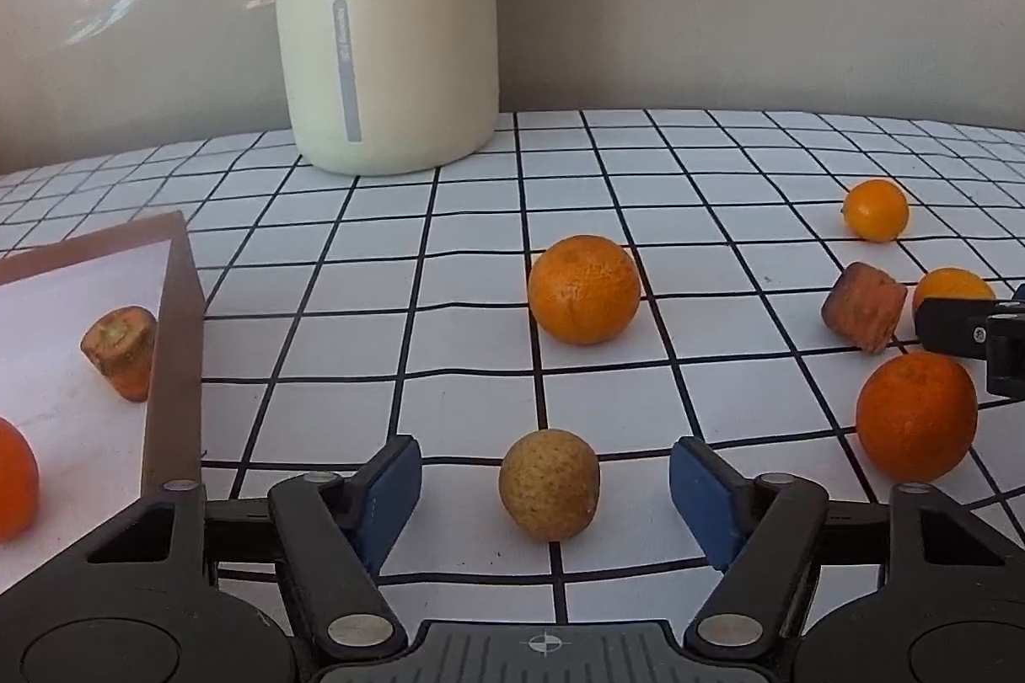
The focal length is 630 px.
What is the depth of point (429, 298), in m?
0.250
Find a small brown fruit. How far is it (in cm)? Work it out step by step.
Location: (548, 473)
Endpoints: (498, 485), (599, 485)
Size in the image = 599 - 498 = 101 px
Physical size ≈ 2.5 cm
Distance from the camera = focal length * physical size / size in the image = 630 * 2.5 / 101 = 15.6 cm
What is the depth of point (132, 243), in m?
0.212
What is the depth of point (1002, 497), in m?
0.155
